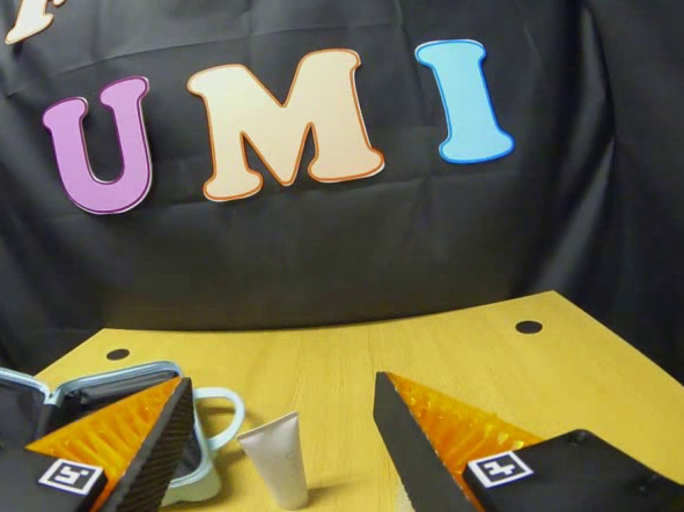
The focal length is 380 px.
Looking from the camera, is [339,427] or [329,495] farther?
[339,427]

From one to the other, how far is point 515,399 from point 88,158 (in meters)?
1.00

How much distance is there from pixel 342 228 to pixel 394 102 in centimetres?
31.9

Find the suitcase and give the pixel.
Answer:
[5, 413]

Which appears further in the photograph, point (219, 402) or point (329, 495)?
point (219, 402)

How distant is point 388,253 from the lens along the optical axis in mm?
776

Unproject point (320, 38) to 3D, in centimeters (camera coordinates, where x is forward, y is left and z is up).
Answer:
(66.2, 2.9, 52.4)

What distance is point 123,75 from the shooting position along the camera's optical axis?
2.069ft

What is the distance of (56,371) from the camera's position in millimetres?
590

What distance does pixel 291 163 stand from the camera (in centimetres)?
71.4

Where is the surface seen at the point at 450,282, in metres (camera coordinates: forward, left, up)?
(0.804, -0.245, -0.071)

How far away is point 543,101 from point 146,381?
1031 millimetres

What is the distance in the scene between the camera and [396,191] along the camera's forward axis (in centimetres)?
73.9

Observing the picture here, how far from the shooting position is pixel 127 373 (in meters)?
0.52

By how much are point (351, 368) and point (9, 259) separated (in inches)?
38.04

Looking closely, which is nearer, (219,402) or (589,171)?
(219,402)

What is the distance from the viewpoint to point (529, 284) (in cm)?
81.8

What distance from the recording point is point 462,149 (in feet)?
2.36
